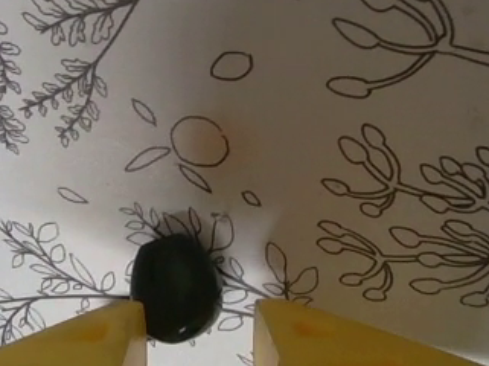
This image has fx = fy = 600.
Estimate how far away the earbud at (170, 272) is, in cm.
10.3
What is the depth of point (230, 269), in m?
0.098
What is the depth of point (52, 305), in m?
0.118
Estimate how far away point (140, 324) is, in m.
0.087
